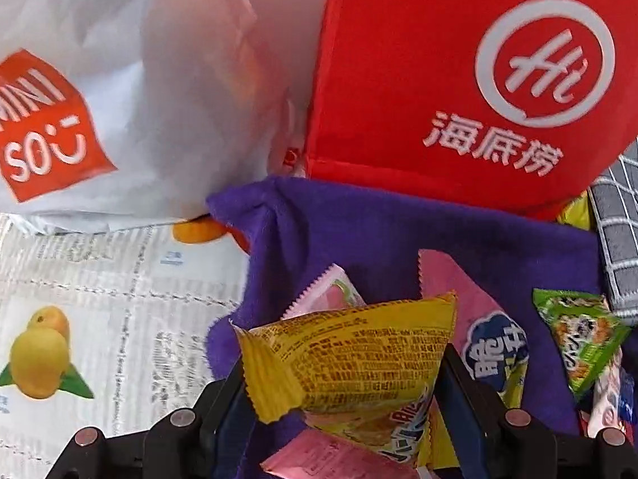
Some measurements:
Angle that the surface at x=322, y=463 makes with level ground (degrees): 32°
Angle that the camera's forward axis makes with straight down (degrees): 32°
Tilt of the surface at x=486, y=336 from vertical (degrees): 71°
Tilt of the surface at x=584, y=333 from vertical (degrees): 37°
